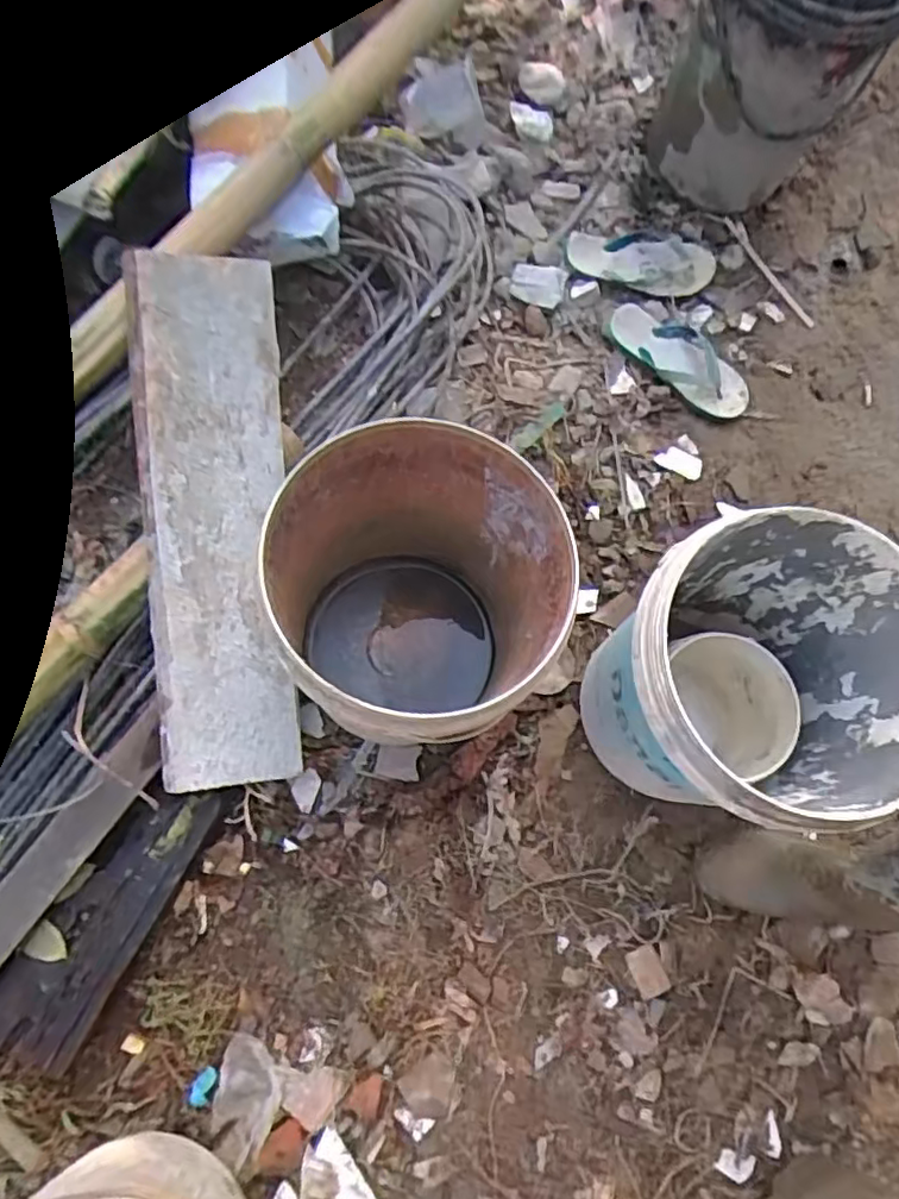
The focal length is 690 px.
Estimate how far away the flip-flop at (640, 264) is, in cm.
119.9
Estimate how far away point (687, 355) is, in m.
1.138
